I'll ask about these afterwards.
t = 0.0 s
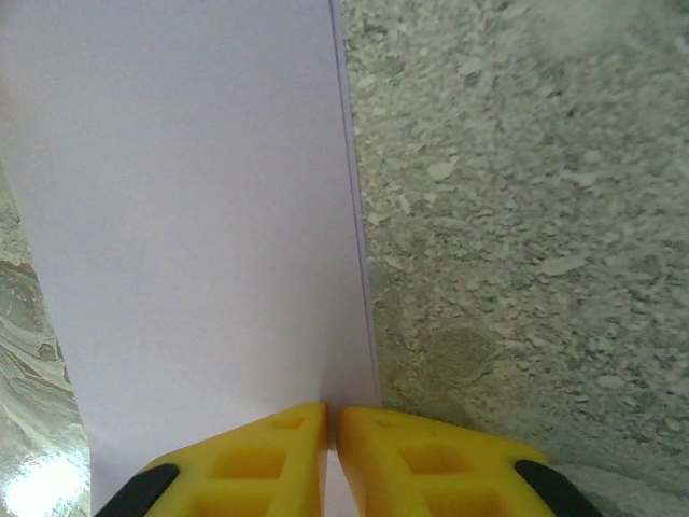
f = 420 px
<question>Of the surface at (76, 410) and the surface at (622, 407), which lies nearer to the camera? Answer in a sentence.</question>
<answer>Of the surface at (76, 410) and the surface at (622, 407), the one in front from the camera's view is the surface at (622, 407).</answer>
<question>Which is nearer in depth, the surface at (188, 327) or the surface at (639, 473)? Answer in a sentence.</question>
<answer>In this photo, of the surface at (188, 327) and the surface at (639, 473), the one closer to the camera is the surface at (639, 473).</answer>
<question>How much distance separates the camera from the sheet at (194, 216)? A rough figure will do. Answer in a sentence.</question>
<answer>The image puts the sheet at (194, 216) at a depth of 9 centimetres.</answer>
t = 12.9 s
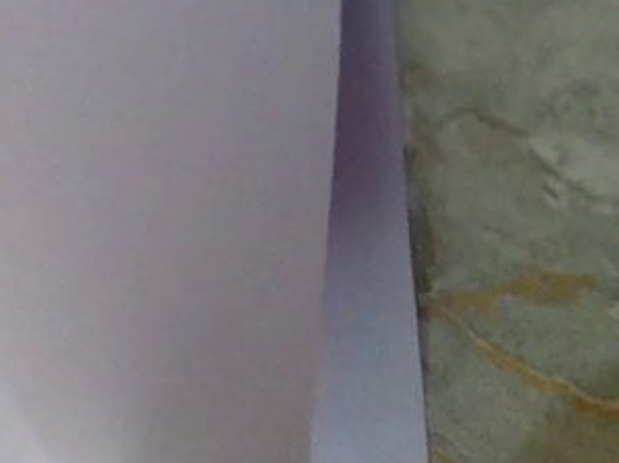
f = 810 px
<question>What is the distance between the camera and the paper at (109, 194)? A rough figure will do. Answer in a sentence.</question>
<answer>Looking through the camera, the paper at (109, 194) is about 10 centimetres away.</answer>
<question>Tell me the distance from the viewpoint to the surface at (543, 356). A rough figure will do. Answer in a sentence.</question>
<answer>The surface at (543, 356) appears at a camera distance of 8 centimetres.</answer>
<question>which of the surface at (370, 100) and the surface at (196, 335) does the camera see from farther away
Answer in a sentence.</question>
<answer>From the camera's viewpoint, the farther of the surface at (370, 100) and the surface at (196, 335) is the surface at (196, 335).</answer>
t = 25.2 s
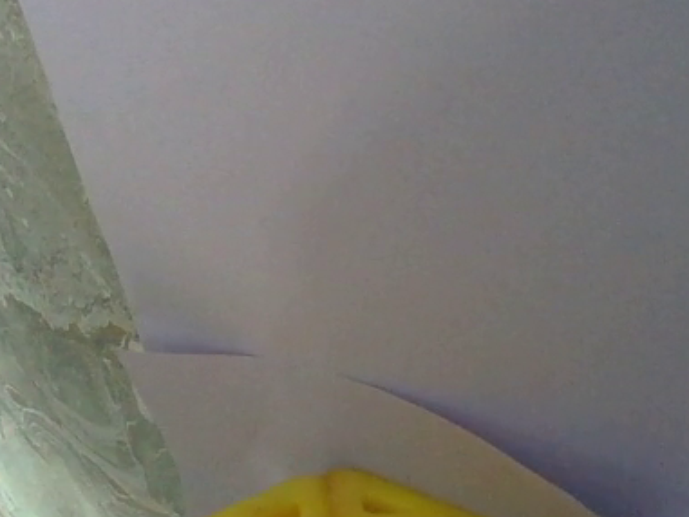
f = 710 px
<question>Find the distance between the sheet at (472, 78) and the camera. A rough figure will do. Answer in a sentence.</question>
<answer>In camera coordinates, the sheet at (472, 78) has a depth of 6 centimetres.</answer>
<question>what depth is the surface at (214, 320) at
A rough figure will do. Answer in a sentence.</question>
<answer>In this image, the depth of the surface at (214, 320) is roughly 10 centimetres.</answer>
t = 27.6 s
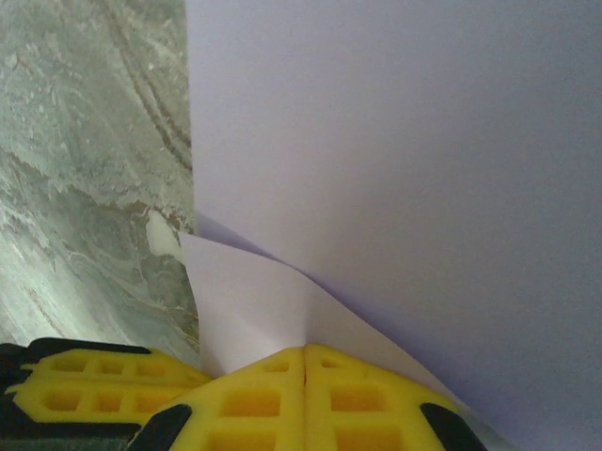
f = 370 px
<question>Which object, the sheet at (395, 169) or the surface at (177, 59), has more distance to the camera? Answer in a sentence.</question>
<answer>Ranking the sheet at (395, 169) and the surface at (177, 59) by depth, the farther comes out as the surface at (177, 59).</answer>
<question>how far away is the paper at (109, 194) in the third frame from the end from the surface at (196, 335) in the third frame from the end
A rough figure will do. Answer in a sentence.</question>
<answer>The vector from the surface at (196, 335) in the third frame from the end to the paper at (109, 194) in the third frame from the end has a length of 2 centimetres.</answer>
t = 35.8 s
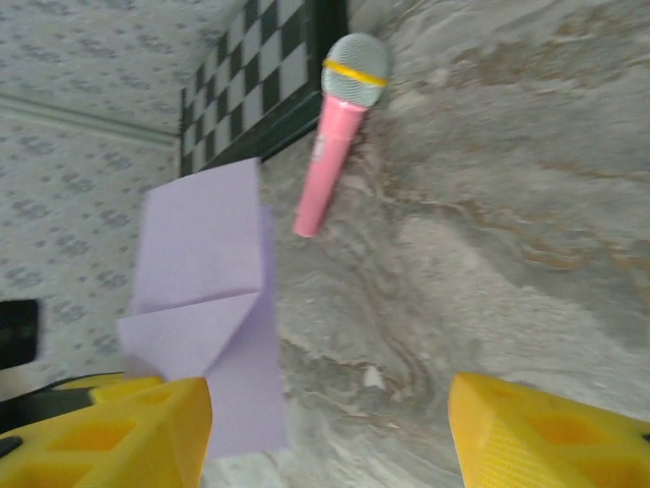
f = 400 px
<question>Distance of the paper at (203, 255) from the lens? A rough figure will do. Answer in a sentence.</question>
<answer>From where the picture was taken, the paper at (203, 255) is about 27 centimetres away.</answer>
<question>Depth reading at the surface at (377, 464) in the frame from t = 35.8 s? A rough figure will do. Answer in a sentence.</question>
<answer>From the lens, the surface at (377, 464) in the frame from t = 35.8 s is about 31 centimetres away.</answer>
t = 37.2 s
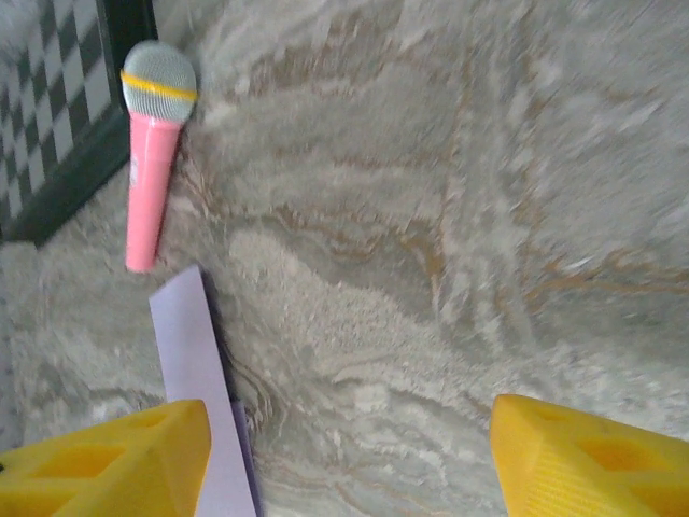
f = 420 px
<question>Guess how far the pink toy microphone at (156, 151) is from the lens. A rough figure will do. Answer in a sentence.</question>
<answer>The distance from the camera to the pink toy microphone at (156, 151) is 32 centimetres.</answer>
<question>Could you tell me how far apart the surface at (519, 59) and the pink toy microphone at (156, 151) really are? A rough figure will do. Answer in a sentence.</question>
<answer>The surface at (519, 59) and the pink toy microphone at (156, 151) sit about 26 centimetres from each other.</answer>
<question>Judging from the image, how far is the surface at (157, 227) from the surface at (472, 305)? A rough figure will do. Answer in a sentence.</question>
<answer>A string stretched from the surface at (157, 227) to the surface at (472, 305) would measure 27 centimetres.</answer>
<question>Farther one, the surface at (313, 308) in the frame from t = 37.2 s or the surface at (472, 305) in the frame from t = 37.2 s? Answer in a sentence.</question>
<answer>Between the surface at (313, 308) in the frame from t = 37.2 s and the surface at (472, 305) in the frame from t = 37.2 s, the greater distance from the camera belongs to the surface at (313, 308) in the frame from t = 37.2 s.</answer>
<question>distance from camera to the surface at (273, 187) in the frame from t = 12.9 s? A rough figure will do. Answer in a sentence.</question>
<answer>The distance between the camera and the surface at (273, 187) in the frame from t = 12.9 s comes out to 9 centimetres.</answer>
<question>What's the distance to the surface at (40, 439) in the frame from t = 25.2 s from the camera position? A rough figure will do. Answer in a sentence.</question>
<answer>The range from the camera to the surface at (40, 439) in the frame from t = 25.2 s is 20 centimetres.</answer>
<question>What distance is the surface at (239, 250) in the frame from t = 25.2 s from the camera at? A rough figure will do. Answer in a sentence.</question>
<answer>In camera coordinates, the surface at (239, 250) in the frame from t = 25.2 s has a depth of 9 centimetres.</answer>
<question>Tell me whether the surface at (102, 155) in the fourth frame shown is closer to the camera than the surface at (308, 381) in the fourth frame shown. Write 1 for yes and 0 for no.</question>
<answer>0</answer>
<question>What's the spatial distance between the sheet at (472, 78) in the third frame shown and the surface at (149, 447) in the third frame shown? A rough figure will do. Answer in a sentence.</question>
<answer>The Euclidean distance from the sheet at (472, 78) in the third frame shown to the surface at (149, 447) in the third frame shown measures 11 centimetres.</answer>
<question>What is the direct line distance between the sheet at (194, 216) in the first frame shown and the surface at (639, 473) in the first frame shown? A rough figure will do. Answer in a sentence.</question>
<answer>The distance from the sheet at (194, 216) in the first frame shown to the surface at (639, 473) in the first frame shown is 9 centimetres.</answer>
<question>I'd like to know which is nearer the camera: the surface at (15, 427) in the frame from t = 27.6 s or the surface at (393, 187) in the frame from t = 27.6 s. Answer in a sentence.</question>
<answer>Measured from the camera, the closer of the surface at (15, 427) in the frame from t = 27.6 s and the surface at (393, 187) in the frame from t = 27.6 s is the surface at (393, 187) in the frame from t = 27.6 s.</answer>
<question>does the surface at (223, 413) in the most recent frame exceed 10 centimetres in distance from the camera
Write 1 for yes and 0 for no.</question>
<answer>1</answer>
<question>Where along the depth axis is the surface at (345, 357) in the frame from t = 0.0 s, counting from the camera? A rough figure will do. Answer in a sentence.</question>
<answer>From the lens, the surface at (345, 357) in the frame from t = 0.0 s is about 8 centimetres away.</answer>
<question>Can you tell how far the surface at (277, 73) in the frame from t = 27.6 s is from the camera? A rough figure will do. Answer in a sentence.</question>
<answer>The surface at (277, 73) in the frame from t = 27.6 s lies at roughly 7 centimetres from the camera.</answer>
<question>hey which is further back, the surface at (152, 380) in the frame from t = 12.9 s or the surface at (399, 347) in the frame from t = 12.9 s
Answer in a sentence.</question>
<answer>Ranking the surface at (152, 380) in the frame from t = 12.9 s and the surface at (399, 347) in the frame from t = 12.9 s by depth, the farther comes out as the surface at (152, 380) in the frame from t = 12.9 s.</answer>
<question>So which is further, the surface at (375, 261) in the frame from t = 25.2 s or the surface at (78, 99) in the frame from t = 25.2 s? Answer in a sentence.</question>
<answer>Looking at the surface at (375, 261) in the frame from t = 25.2 s and the surface at (78, 99) in the frame from t = 25.2 s, the one further back is the surface at (78, 99) in the frame from t = 25.2 s.</answer>
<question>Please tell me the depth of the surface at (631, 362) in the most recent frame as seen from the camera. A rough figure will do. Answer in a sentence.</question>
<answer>Seen from the camera, the surface at (631, 362) in the most recent frame lies at a depth of 16 centimetres.</answer>
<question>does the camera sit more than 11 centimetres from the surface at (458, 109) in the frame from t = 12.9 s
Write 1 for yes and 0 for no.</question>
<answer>0</answer>
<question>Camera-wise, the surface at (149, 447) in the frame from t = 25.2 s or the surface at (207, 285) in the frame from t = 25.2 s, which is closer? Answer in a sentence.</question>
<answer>Of the surface at (149, 447) in the frame from t = 25.2 s and the surface at (207, 285) in the frame from t = 25.2 s, the one in front from the camera's view is the surface at (207, 285) in the frame from t = 25.2 s.</answer>
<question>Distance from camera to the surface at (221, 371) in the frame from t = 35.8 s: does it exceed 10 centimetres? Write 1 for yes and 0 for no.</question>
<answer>1</answer>
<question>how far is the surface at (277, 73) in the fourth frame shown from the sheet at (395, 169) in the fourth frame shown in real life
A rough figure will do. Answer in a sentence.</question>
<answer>A string stretched from the sheet at (395, 169) in the fourth frame shown to the surface at (277, 73) in the fourth frame shown would measure 3 centimetres.</answer>
